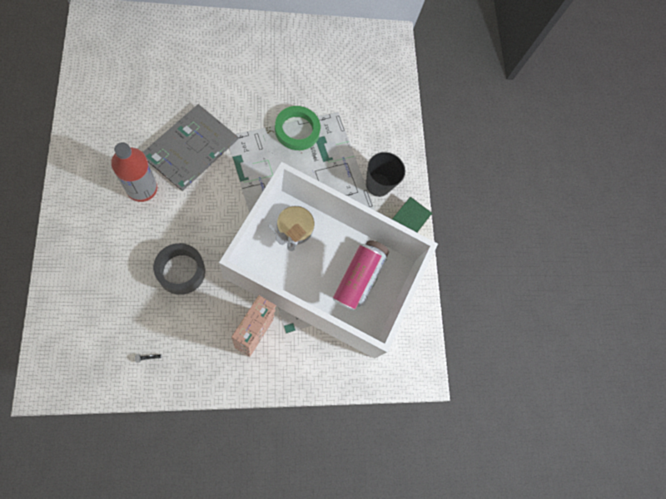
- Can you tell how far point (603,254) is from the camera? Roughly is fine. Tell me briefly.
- Estimated at 2.1 m.
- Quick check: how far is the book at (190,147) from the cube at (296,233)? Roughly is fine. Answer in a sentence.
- It's about 0.3 m.
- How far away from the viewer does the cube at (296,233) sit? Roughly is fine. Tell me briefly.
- Roughly 1.1 m.
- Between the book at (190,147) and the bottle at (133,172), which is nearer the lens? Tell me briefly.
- The bottle, by the look of it.
